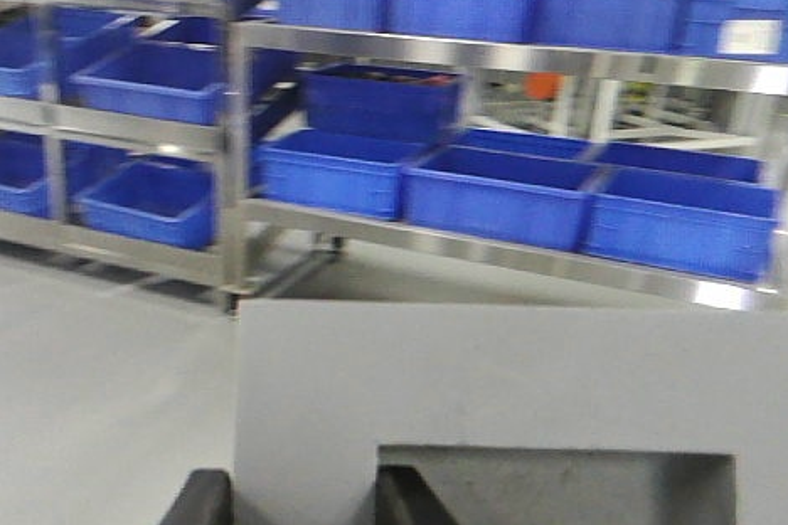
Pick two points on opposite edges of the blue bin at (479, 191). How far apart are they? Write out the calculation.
Physical span ≈ 47.5 cm
Edge pixels: (407, 180), (588, 209)
Span in the image = √((588 − 407)² + (209 − 180)²) = 183 px
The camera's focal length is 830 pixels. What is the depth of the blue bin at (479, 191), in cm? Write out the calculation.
Distance from the camera = focal length × physical span / span in the image = 830 × 47.5 / 183 = 215.4 cm
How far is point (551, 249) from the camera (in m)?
2.164
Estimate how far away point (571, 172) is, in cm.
237.9
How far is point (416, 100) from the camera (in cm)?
255.7
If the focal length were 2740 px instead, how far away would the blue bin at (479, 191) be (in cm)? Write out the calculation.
Distance from the camera = focal length × physical span / span in the image = 2740 × 47.5 / 183 = 711.2 cm
